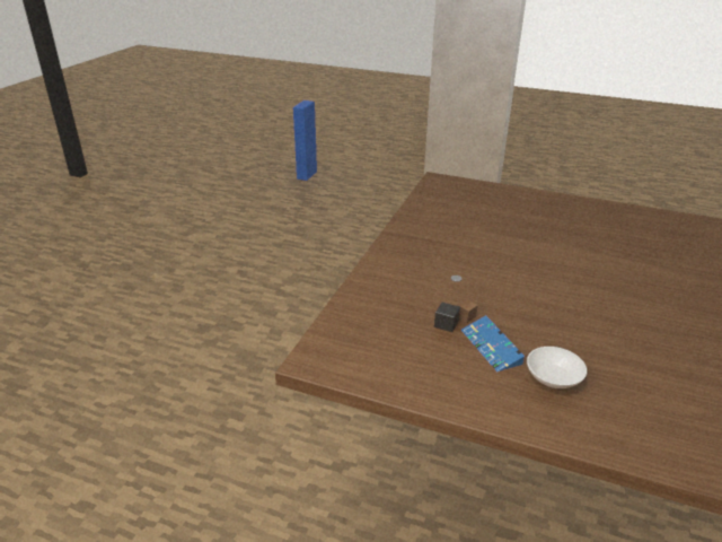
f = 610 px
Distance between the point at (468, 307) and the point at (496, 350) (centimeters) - 10.4 centimeters
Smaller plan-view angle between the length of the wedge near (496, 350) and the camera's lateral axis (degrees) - 68 deg
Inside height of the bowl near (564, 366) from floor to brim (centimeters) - 2.2 centimeters
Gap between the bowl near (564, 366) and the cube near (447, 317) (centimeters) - 14.2 centimeters
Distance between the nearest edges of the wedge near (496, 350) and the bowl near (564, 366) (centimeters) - 1.2 centimeters
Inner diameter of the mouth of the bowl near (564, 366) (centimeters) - 8.6 centimeters
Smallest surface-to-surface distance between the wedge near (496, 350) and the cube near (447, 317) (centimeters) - 1.1 centimeters
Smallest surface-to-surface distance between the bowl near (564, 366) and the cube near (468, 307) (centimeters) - 14.1 centimeters
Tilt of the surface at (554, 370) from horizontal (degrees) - 1 deg
